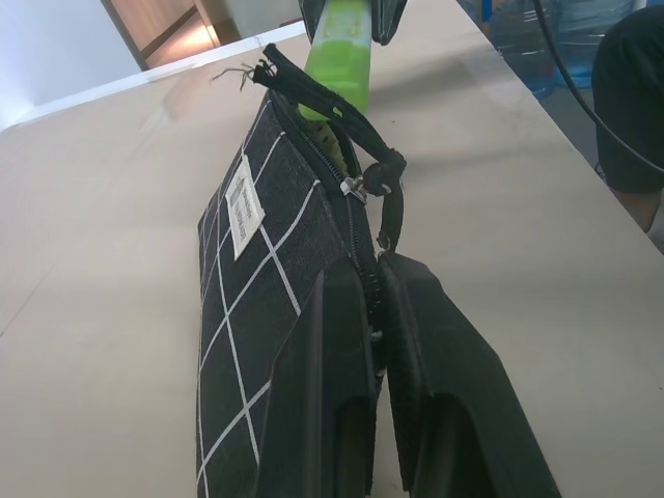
(1) I want to know how far the surface at (54, 259) is from the camera. A rough figure will do.
Solution: The scene depth at the surface at (54, 259) is 39 centimetres.
(2) I want to know how far the surface at (571, 173) is from the camera. A rough figure will do.
Solution: Seen from the camera, the surface at (571, 173) lies at a depth of 25 centimetres.
(3) Please compute the straight-line distance between the zipper at (355, 231) and the surface at (661, 285). A rough figure will do.
Solution: In the real scene, the zipper at (355, 231) and the surface at (661, 285) are separated by 17 centimetres, point to point.
(4) How much distance lies between the surface at (447, 335) and the surface at (54, 259), point to point? A rough figure will do.
Solution: A straight line from the surface at (447, 335) to the surface at (54, 259) would be 43 centimetres long.
(5) closest to cam between the zipper at (355, 231) and the surface at (661, 285)?
Solution: When the zipper at (355, 231) and the surface at (661, 285) are compared by distance to the camera, the closer is the zipper at (355, 231).
(6) How far is the surface at (445, 167) beyond the surface at (359, 209) as seen from the camera? A rough figure will do.
Solution: The distance from the camera to the surface at (445, 167) minus the distance to the surface at (359, 209) comes out to 18 centimetres.
